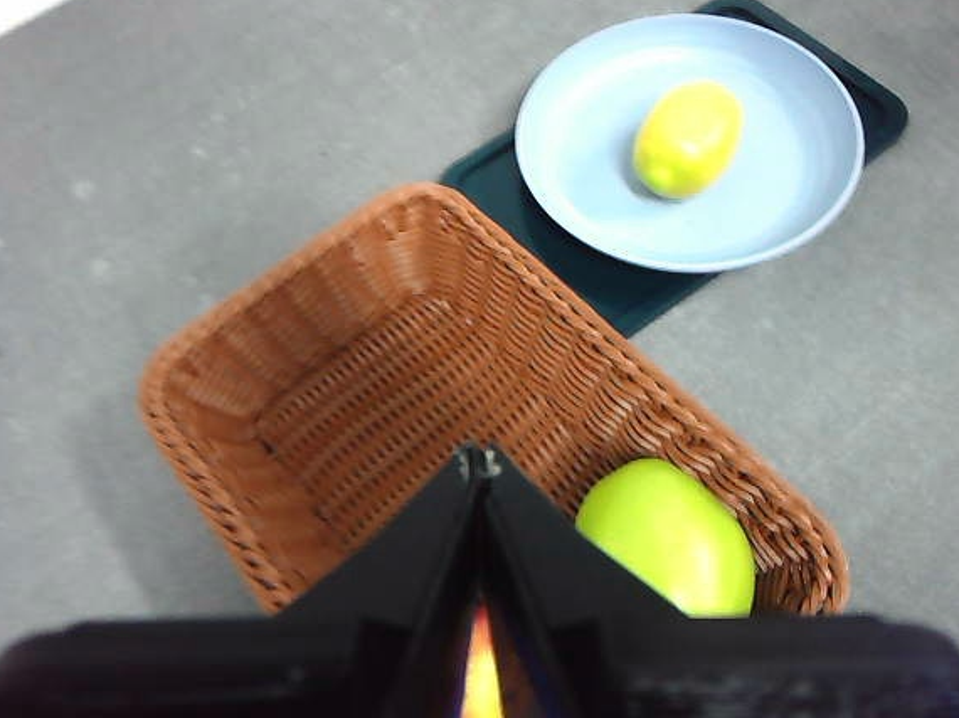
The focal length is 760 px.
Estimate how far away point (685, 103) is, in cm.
43.5
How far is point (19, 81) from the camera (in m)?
0.591
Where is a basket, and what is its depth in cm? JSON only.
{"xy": [384, 367], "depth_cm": 42.7}
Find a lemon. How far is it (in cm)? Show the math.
Location: (688, 138)
Edge pixels: (649, 188), (728, 89)
Apparent span = sqrt((728 - 649)**2 + (188 - 89)**2) = 127 px
Real span ~ 7.0 cm
Distance from the camera = focal length * real span / apparent span = 760 * 7.0 / 127 = 41.9 cm
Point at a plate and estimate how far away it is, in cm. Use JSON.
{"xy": [803, 163], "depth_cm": 46.4}
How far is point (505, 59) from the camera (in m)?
0.551
